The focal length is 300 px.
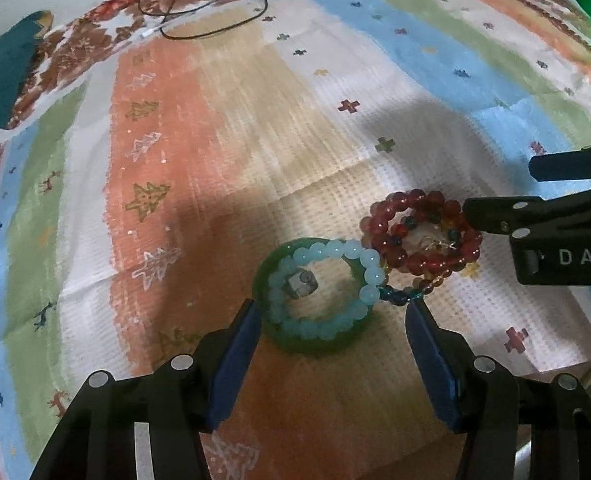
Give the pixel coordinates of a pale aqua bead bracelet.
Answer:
(328,285)

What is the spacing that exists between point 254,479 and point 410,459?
0.088m

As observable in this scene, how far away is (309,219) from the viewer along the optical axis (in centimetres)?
20.2

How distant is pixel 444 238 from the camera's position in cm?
18.2

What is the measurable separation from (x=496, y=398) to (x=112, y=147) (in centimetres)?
34.7

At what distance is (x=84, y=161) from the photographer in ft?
0.867

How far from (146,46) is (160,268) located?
0.389m

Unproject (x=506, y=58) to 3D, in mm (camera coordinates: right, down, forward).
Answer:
(265, -238, 268)

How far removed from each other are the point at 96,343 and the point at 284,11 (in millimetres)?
463

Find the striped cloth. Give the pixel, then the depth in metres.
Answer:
[239,143], 0.242 metres

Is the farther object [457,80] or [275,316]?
[457,80]

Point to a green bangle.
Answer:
(311, 342)

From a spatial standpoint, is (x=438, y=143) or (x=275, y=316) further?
(x=438, y=143)

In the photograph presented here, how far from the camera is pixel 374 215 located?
196 mm

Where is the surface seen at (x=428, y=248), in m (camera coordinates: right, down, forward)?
(0.085, 0.006, 0.182)

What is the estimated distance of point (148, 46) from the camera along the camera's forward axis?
0.361m

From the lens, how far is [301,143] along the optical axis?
0.233 metres

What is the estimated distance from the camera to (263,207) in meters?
0.211

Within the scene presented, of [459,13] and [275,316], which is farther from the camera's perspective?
[459,13]

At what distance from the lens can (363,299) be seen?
0.168 metres
